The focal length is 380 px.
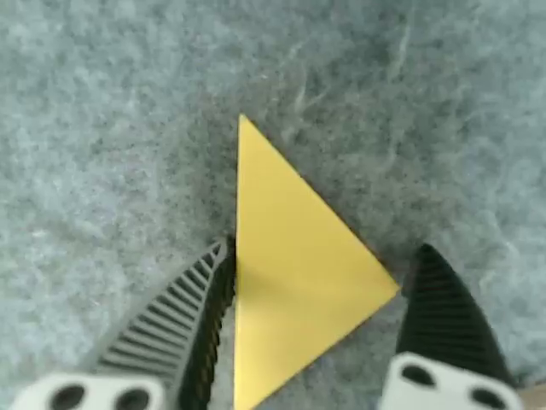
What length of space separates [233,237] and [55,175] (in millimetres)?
56

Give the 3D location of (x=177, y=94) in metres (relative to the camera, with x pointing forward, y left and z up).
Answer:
(0.108, 0.026, 0.032)

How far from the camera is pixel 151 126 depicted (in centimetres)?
11.1

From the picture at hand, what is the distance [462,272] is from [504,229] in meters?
0.02

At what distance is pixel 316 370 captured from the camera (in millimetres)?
133

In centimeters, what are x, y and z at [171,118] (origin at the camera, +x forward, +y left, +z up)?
(11.0, 2.8, 2.5)

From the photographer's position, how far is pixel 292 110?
0.11 meters

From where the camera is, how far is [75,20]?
0.10m

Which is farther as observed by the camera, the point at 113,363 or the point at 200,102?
the point at 200,102

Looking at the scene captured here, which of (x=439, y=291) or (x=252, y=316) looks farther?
(x=252, y=316)

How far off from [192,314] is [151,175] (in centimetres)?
4.5

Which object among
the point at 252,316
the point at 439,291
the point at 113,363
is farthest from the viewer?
the point at 252,316

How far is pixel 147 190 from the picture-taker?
0.380ft

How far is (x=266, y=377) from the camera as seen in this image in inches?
5.04

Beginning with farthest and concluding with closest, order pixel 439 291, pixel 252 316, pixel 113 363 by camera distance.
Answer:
pixel 252 316 → pixel 439 291 → pixel 113 363

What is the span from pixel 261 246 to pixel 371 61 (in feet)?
0.20

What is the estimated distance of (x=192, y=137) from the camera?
0.366 feet

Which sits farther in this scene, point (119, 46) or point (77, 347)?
point (77, 347)

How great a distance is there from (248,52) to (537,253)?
4.20 inches

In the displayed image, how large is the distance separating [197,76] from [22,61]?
0.158ft

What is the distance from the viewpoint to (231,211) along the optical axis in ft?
0.39

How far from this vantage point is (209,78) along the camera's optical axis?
107 millimetres

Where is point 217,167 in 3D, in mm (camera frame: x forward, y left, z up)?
(115, 16, 12)
